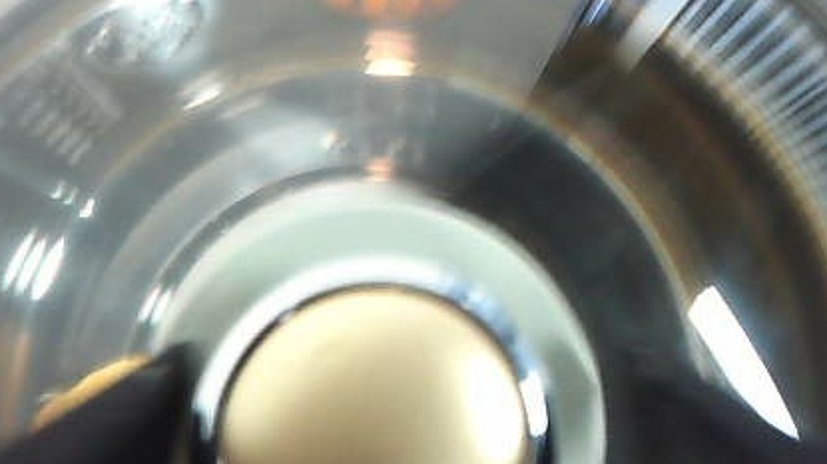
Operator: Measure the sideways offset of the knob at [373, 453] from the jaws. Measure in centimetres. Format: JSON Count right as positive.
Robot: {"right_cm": -0.4}
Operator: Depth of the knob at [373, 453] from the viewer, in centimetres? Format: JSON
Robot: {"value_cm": 11.1}
